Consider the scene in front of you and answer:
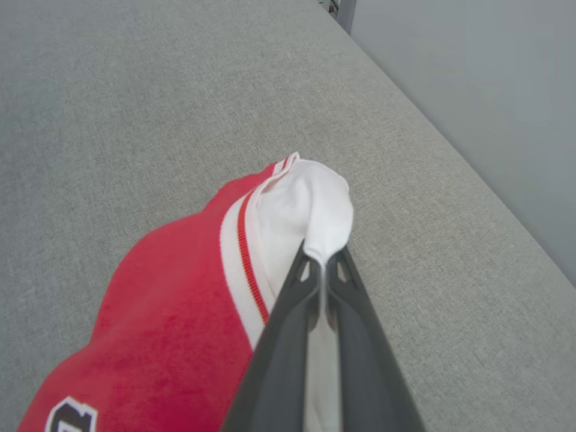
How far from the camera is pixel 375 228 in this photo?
214mm

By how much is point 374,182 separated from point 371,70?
0.143m

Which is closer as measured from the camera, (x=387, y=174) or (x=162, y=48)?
(x=387, y=174)

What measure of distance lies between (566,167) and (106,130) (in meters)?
0.501

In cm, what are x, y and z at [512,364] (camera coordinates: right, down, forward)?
(14.9, 9.9, 18.1)

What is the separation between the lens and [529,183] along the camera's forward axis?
15.24 inches

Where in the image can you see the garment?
(180, 299)

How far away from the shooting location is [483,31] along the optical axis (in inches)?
14.26

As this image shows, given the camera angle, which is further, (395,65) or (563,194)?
(395,65)

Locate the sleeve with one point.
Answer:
[306,210]

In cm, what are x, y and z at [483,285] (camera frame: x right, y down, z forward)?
(14.3, 5.1, 20.3)

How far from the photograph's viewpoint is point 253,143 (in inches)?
9.50

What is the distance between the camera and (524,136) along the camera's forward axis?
0.368 m

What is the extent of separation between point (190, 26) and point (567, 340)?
42.8 cm

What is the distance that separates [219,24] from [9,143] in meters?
0.216

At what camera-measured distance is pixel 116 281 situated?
0.641 ft

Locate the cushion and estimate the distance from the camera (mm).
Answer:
(77, 119), 252 mm

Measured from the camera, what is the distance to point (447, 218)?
0.225 metres

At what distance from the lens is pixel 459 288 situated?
0.200 m

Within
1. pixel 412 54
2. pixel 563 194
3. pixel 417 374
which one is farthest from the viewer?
pixel 412 54
